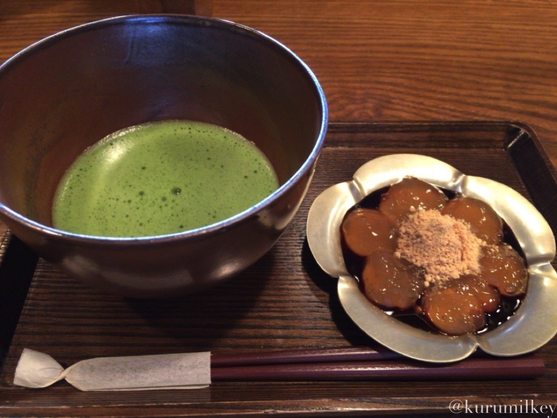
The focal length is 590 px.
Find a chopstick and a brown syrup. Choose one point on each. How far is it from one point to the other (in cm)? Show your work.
Chopstick: at (364, 367), depth ≈ 25.2 cm
Brown syrup: at (411, 315), depth ≈ 26.8 cm
Offset in the image plane ≈ 3.0 cm
Depth offset = 26.8 - 25.2 = 1.6 cm
Total distance = √(offset in the image plane² + depth offset²) = √(3.0² + 1.6²) = 3.4 cm
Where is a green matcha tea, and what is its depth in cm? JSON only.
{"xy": [161, 180], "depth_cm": 30.1}
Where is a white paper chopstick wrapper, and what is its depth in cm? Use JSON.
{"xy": [117, 372], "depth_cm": 24.3}
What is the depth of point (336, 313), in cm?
27.1
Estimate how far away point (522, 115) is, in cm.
37.2
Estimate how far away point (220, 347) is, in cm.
25.8
